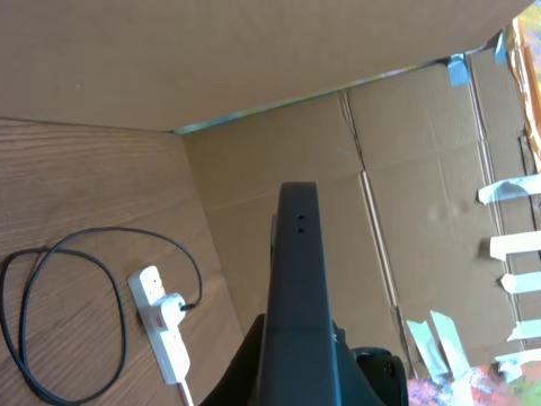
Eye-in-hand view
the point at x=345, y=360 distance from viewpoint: 7 cm
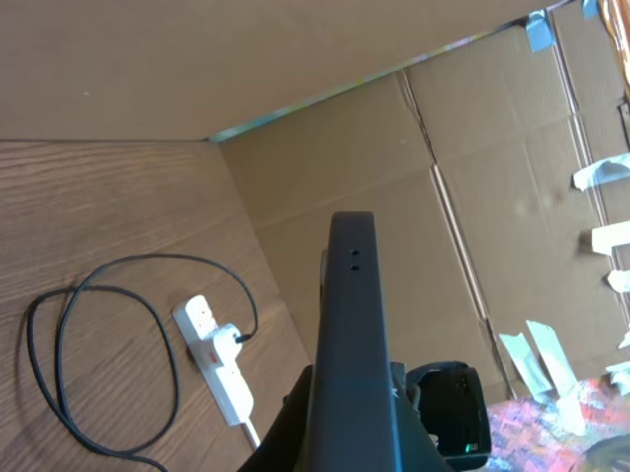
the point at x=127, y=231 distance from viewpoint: 61 cm
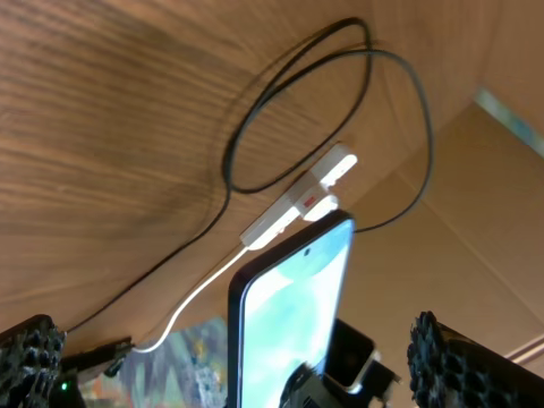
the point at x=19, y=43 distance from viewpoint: 16 cm
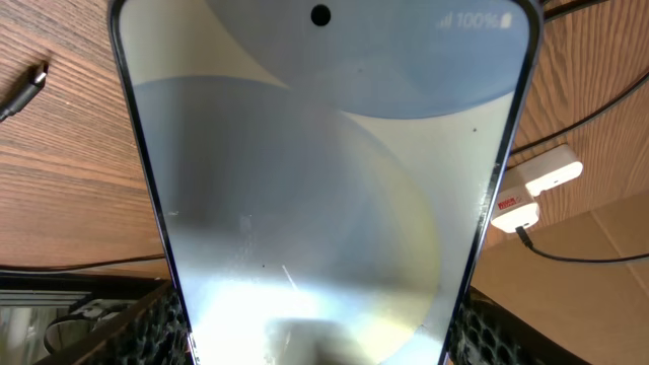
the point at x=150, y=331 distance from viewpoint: 7 cm
